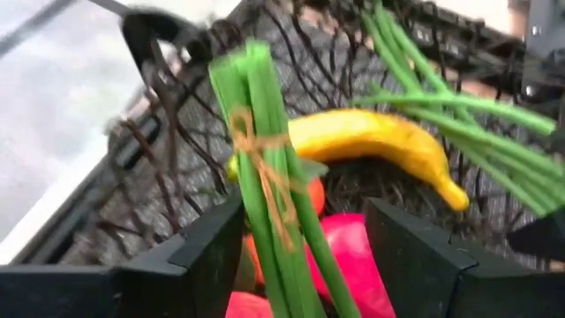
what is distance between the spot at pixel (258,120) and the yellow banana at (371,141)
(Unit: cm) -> 14.1 cm
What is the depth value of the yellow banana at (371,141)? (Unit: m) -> 0.212 m
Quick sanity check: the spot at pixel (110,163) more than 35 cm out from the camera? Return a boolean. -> False
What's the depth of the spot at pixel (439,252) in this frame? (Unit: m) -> 0.065 m
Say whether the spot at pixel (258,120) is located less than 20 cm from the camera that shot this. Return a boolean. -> True
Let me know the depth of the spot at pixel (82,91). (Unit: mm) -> 1221 mm
